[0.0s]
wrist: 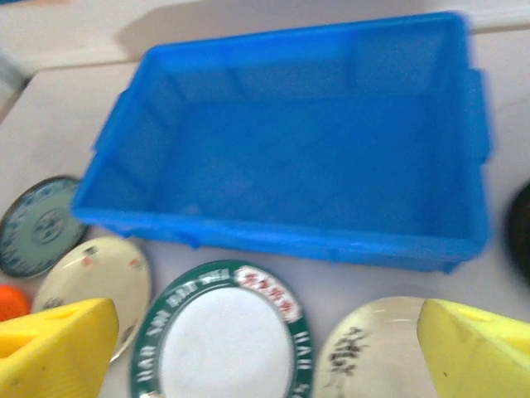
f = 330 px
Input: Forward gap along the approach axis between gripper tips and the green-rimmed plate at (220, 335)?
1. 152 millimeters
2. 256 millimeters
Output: 1
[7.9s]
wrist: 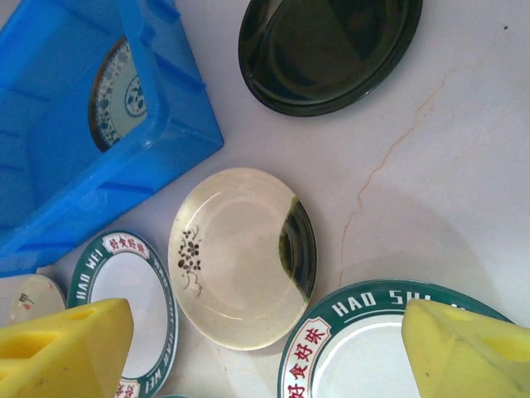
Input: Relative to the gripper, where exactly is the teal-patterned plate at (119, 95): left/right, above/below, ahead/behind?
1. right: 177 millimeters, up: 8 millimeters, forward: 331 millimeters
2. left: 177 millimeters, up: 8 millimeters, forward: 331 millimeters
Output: 2
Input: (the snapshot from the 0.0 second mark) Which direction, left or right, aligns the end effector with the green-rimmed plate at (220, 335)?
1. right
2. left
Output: 2
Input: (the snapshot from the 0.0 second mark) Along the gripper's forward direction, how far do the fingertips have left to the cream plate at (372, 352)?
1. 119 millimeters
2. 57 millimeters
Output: 1
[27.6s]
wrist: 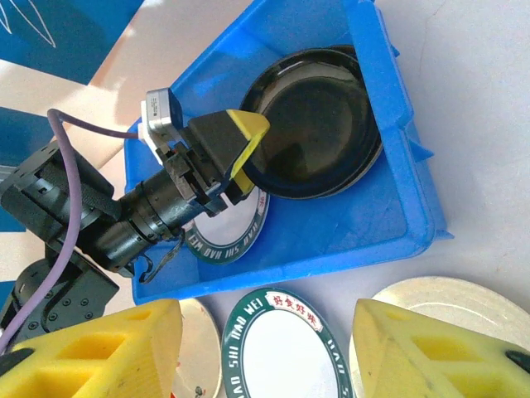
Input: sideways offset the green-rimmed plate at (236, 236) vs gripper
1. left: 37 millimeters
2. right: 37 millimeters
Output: 1
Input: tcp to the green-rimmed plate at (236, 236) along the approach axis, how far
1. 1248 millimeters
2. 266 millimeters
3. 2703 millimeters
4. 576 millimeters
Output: 2
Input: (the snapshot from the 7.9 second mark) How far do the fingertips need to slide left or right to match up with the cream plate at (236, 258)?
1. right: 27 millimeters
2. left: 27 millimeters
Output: 2
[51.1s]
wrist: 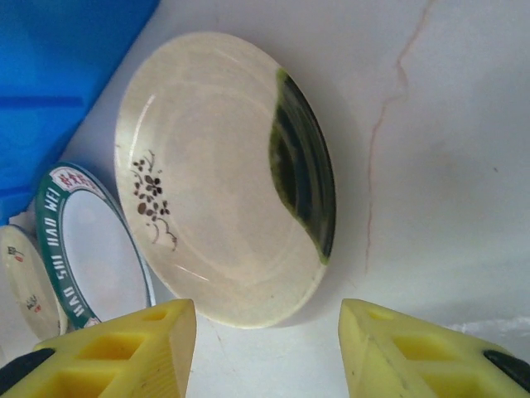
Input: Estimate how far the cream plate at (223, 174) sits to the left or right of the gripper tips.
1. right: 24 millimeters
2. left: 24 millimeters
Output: 2
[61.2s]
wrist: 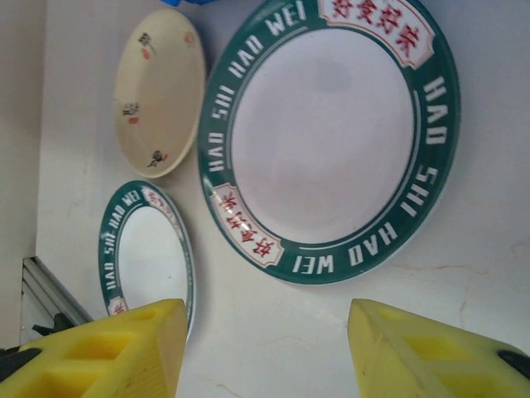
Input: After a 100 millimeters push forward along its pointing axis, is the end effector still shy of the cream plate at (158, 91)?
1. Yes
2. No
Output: 1
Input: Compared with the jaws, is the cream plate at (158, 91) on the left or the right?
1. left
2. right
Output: 1
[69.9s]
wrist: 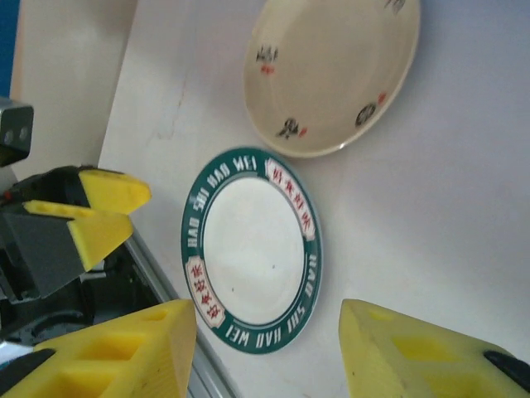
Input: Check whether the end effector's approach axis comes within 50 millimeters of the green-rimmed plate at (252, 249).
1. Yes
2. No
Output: 2
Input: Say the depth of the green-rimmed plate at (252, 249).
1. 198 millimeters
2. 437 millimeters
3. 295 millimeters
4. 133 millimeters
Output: 3
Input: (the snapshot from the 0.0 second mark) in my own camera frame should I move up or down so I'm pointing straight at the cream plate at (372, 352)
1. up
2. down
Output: 2
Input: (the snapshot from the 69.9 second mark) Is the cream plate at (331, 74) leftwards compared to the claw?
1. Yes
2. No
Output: 2
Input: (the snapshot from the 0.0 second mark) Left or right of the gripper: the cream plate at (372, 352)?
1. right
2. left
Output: 1
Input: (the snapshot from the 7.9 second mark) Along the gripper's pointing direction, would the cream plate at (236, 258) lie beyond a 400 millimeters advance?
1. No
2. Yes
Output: 1
